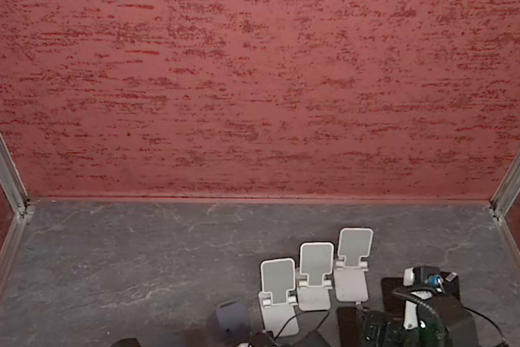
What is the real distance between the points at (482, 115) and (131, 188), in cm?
81.2
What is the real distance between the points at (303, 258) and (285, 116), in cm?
30.7
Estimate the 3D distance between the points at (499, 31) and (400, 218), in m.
0.442
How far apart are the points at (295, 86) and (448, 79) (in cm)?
30.7
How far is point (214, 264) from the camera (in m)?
1.119
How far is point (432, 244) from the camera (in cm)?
115.6
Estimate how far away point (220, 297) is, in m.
1.066
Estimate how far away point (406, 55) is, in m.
0.961
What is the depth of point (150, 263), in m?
1.119
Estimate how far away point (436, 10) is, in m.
0.898
